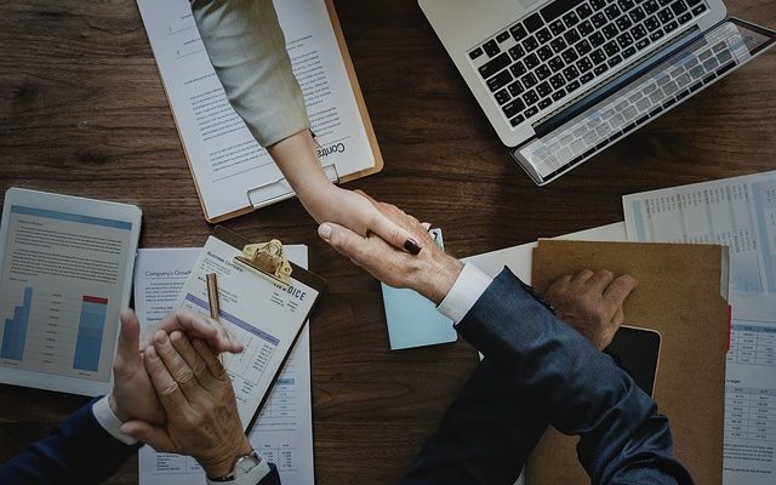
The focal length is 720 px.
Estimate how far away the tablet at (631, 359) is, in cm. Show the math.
Endpoints: (650, 329), (650, 396)
Physical size ≈ 11.3 cm
Size in pixels = 396 − 329 = 67 px
Distance from the camera = focal length × physical size ÷ size in pixels = 720 × 11.3 ÷ 67 = 121.4 cm
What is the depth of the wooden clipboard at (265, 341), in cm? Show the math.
Endpoints: (320, 278), (244, 431)
Physical size ≈ 29.2 cm
Size in pixels = √((320 − 244)² + (431 − 278)²) = 171 px
Distance from the camera = focal length × physical size ÷ size in pixels = 720 × 29.2 ÷ 171 = 122.9 cm
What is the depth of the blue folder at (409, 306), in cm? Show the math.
Endpoints: (432, 228), (448, 343)
Physical size ≈ 19.7 cm
Size in pixels = √((448 − 432)² + (343 − 228)²) = 116 px
Distance from the camera = focal length × physical size ÷ size in pixels = 720 × 19.7 ÷ 116 = 122.3 cm
